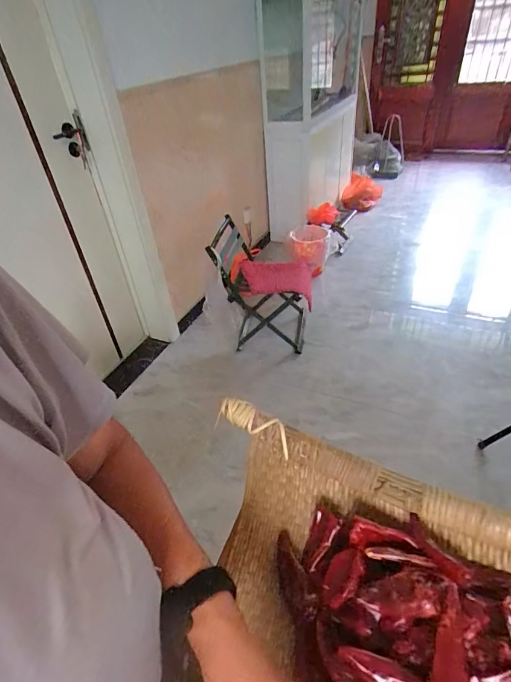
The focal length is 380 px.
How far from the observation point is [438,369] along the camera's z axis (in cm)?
177.2

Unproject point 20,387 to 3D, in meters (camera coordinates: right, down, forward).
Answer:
(-0.128, 0.026, 0.207)

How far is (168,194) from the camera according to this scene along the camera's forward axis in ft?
5.356

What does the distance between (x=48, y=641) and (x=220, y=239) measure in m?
1.703

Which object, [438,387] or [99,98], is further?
[438,387]

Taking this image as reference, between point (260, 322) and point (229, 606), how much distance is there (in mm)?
1488

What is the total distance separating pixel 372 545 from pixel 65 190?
1.560 metres

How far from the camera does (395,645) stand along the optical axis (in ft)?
1.174

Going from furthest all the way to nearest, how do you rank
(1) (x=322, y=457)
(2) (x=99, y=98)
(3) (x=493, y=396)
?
(3) (x=493, y=396), (2) (x=99, y=98), (1) (x=322, y=457)

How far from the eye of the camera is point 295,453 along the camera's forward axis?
51.0cm

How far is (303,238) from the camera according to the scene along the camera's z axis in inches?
86.19

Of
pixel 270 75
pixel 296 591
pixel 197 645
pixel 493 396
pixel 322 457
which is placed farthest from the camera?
pixel 270 75

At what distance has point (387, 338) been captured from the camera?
193.4 cm

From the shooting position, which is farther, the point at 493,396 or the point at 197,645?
the point at 493,396

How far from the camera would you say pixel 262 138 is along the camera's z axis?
2.081 metres

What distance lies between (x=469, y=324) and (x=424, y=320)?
225mm

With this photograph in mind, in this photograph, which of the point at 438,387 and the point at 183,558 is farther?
the point at 438,387

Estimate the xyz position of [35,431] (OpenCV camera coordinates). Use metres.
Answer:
(-0.123, 0.051, 0.212)

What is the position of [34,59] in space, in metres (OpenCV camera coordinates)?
(-0.677, -0.860, 1.159)

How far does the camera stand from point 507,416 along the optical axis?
4.849 ft

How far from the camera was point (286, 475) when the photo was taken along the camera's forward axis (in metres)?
0.511

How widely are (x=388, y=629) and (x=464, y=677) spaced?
0.067 metres

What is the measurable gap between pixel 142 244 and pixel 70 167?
43.9 centimetres
